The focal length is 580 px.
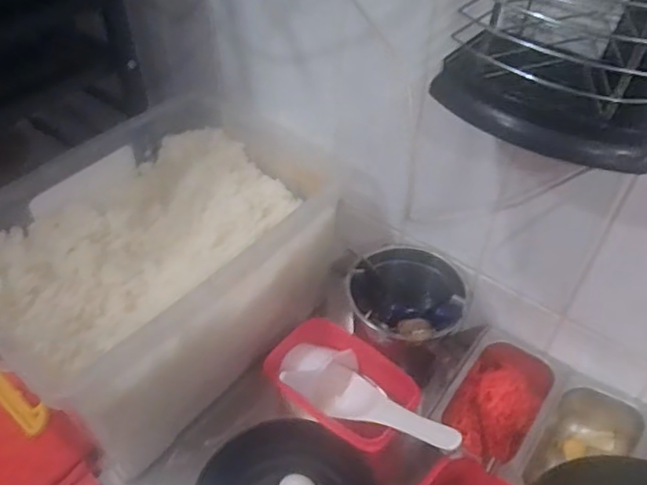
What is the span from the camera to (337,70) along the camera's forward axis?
636 millimetres

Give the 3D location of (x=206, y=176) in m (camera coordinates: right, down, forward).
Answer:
(-0.153, -0.086, 0.752)

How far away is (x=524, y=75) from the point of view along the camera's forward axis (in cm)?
40.6

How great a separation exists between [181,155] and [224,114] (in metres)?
0.079

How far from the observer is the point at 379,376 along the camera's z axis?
636mm

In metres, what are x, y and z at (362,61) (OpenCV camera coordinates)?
(0.040, -0.190, 0.612)

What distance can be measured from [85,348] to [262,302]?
19.1cm

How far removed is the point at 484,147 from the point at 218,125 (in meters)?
0.349

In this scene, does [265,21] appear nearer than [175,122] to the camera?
Yes

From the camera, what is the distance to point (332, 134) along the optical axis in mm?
676

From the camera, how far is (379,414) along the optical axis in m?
0.608

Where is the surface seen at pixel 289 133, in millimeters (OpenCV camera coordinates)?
(-43, -136, 722)

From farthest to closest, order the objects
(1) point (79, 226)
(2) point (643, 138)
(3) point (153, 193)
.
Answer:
(3) point (153, 193)
(1) point (79, 226)
(2) point (643, 138)

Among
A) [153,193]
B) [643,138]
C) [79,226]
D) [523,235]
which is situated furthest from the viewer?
[153,193]

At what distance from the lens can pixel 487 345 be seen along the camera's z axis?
0.698 m

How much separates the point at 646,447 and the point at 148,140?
67.3 centimetres

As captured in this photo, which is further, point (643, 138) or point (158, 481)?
point (158, 481)

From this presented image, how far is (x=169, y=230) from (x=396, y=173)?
0.292 m

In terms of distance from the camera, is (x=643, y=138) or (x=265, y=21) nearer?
(x=643, y=138)

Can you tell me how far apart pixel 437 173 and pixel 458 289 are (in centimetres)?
13.9

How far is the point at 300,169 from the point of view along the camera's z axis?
0.727 metres

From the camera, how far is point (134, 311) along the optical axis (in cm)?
66.7

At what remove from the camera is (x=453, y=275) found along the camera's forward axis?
677mm
